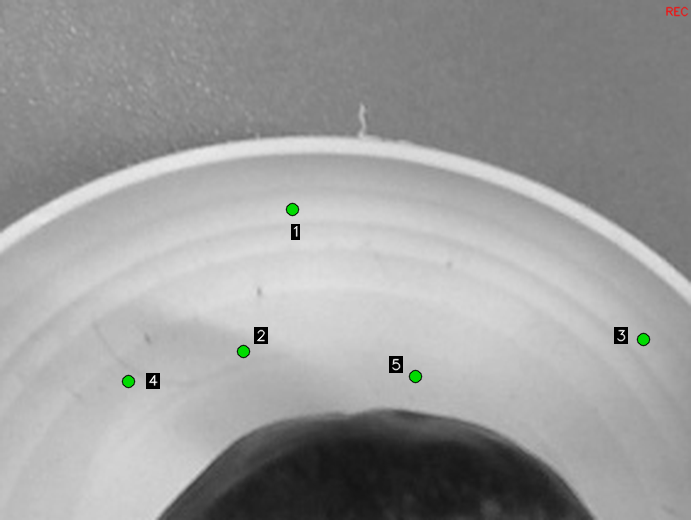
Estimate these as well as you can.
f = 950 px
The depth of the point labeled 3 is 17.9 cm.
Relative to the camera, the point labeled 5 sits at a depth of 18.8 cm.
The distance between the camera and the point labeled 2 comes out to 18.8 cm.
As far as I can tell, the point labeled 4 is 18.7 cm from the camera.
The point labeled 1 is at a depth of 18.0 cm.
